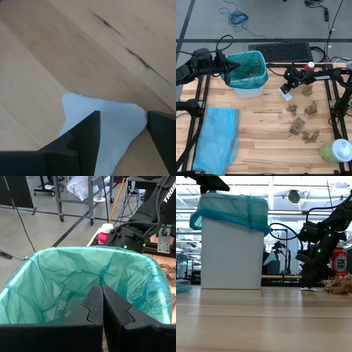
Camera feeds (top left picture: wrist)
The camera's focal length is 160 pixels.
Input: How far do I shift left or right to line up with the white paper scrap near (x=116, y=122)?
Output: left: 0.6 cm
